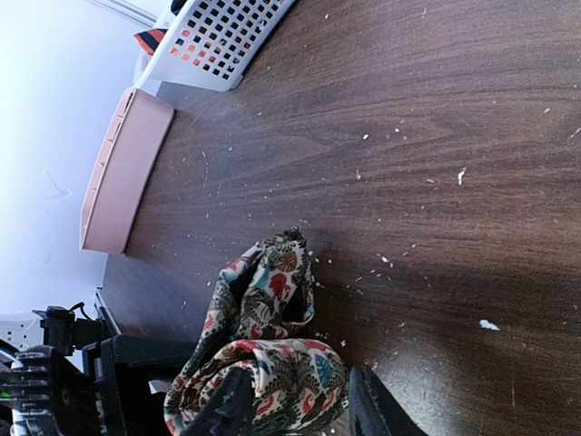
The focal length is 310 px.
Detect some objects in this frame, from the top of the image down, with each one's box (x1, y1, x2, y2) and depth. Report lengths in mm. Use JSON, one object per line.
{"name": "white plastic basket", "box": [135, 0, 294, 92], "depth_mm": 270}
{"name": "striped fabric", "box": [134, 29, 167, 55], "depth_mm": 376}

